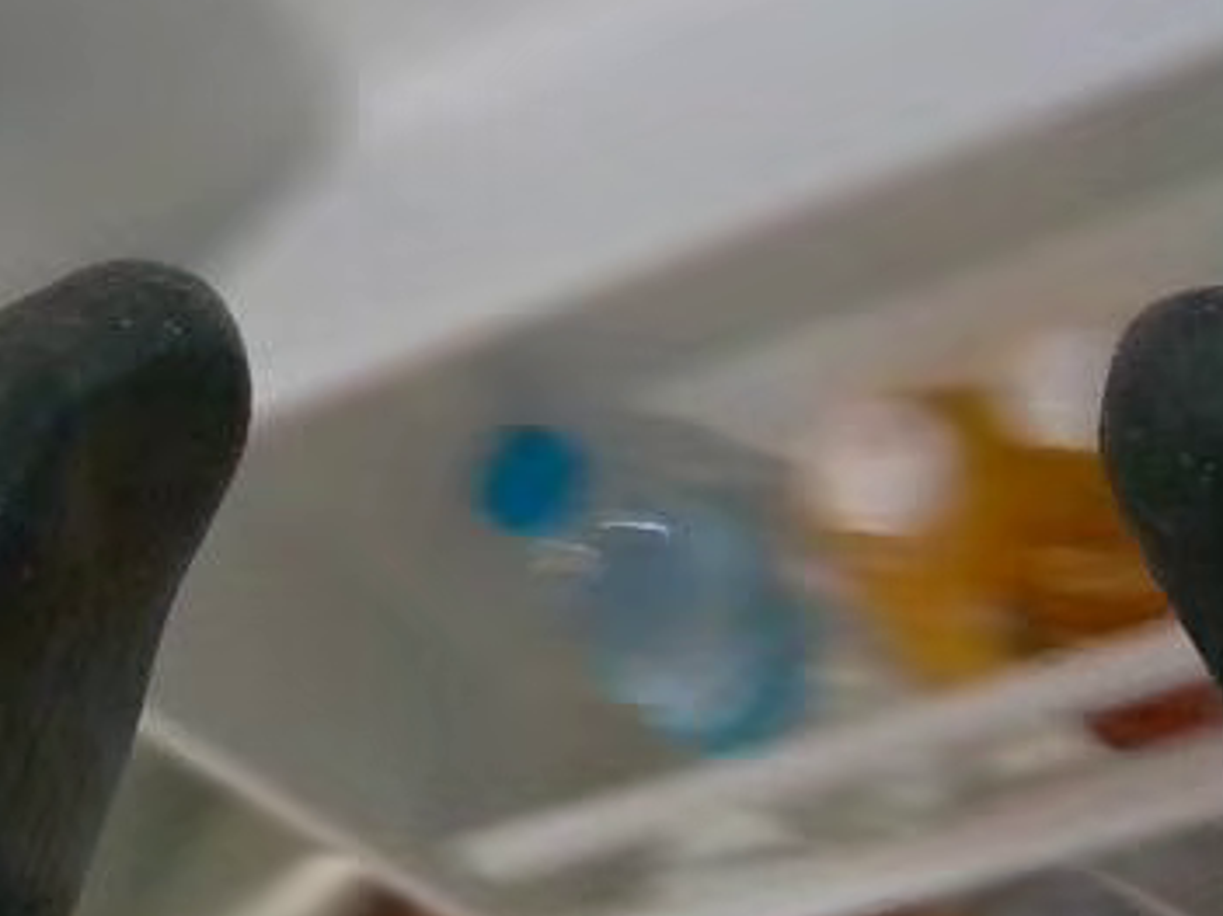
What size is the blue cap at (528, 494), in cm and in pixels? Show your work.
Physical size ≈ 3.1 cm
Endpoints: (519, 534), (545, 429)
Apparent size = sqrt((545 - 519)^2 + (534 - 429)^2) = 108 px
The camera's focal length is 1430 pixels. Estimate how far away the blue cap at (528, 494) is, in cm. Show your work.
Depth = focal length * physical size / apparent size = 1430 * 3.1 / 108 = 41.0 cm
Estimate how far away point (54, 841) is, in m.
0.074
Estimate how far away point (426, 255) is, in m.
0.307
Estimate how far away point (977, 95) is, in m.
0.277
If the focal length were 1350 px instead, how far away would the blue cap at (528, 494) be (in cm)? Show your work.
Depth = focal length * physical size / apparent size = 1350 * 3.1 / 108 = 38.8 cm
